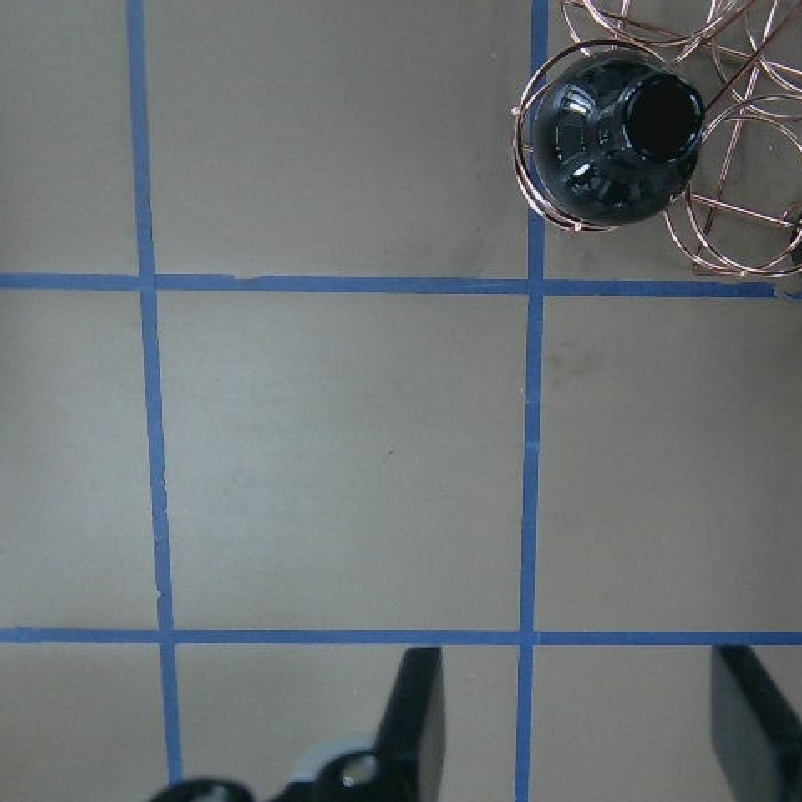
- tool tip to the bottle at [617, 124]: 16.5 cm
